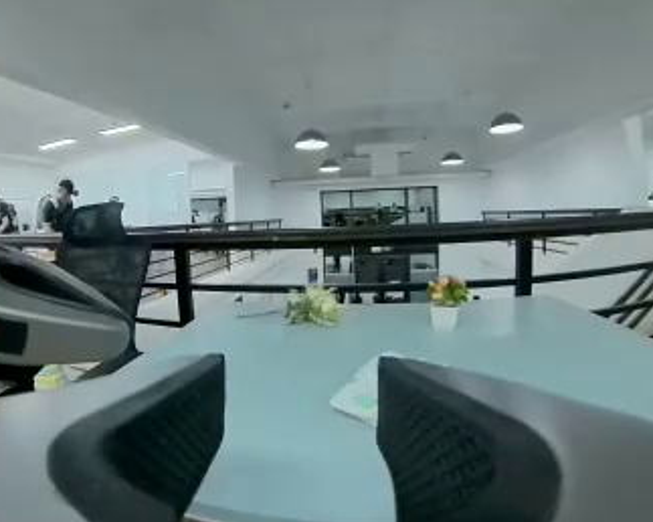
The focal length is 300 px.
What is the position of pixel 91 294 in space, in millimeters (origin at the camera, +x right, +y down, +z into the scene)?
(-143, 25, 160)

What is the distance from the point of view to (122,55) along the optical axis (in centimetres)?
217.5

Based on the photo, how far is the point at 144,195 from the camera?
5.128 m

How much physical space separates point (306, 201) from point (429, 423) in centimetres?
668.0

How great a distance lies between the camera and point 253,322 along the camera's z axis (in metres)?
0.875

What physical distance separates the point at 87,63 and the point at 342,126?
4.745 meters

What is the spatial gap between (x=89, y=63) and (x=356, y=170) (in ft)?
18.014

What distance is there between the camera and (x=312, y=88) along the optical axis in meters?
4.303

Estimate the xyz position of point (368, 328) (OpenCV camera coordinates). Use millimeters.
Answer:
(113, 181, 817)

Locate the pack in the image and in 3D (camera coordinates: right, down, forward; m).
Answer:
(360,389), at (0.054, 0.199, 0.466)

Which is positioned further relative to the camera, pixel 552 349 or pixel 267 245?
pixel 267 245

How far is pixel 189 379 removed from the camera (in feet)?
0.274

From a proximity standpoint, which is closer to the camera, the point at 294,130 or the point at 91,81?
the point at 91,81

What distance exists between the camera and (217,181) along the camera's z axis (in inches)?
213.92

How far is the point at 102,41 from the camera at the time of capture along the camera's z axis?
1.880 m

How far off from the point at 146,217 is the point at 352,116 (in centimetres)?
441.7

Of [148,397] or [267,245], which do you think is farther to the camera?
[267,245]

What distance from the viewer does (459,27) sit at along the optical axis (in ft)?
9.799
